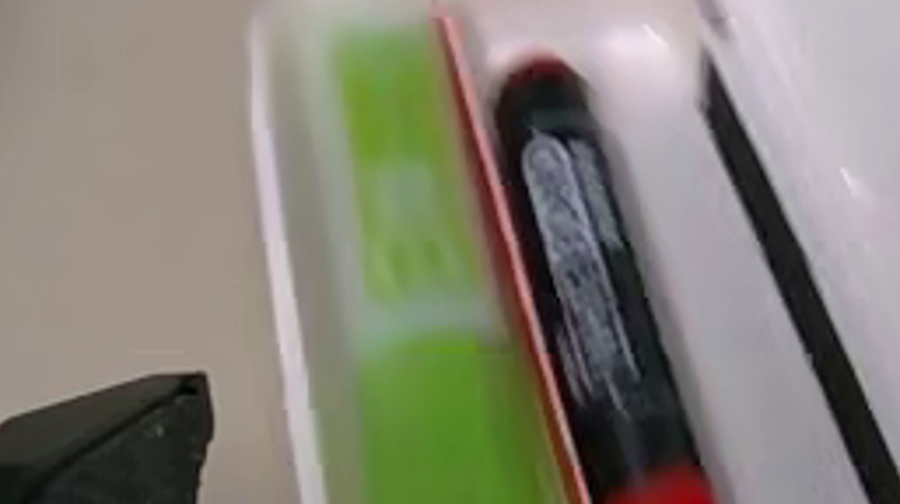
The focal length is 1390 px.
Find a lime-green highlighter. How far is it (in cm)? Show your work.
Location: (460, 488)
Endpoints: (343, 307), (496, 292)
Span in the image = sqrt((496 - 343)^2 + (307 - 292)^2) = 154 px
Real span: about 2.6 cm
Depth = focal length * real span / span in the image = 1390 * 2.6 / 154 = 23.5 cm
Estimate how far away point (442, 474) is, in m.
0.215
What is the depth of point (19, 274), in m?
0.248
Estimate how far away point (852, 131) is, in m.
0.239
